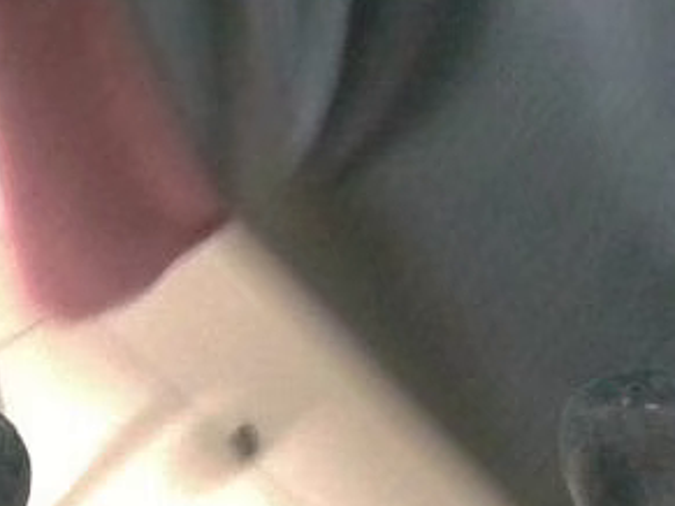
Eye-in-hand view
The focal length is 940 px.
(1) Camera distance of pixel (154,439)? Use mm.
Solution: roughly 854 mm
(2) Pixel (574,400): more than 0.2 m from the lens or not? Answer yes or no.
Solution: no
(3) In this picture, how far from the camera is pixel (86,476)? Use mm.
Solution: roughly 811 mm
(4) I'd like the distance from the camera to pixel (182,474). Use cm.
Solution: roughly 83.2 cm
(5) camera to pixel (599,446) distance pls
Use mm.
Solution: roughly 95 mm
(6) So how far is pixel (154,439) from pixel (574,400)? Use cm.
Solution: roughly 79.4 cm
